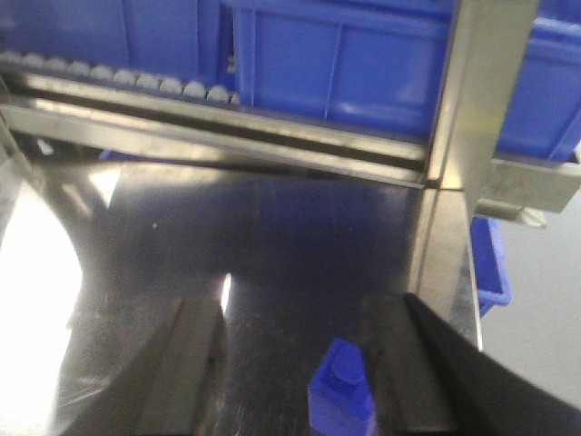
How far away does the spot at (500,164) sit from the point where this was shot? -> 57.6 centimeters
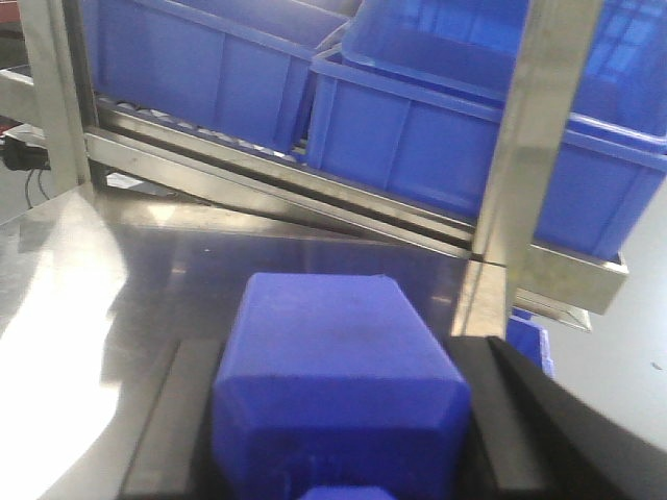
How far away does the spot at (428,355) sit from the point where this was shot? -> 9.0 centimeters
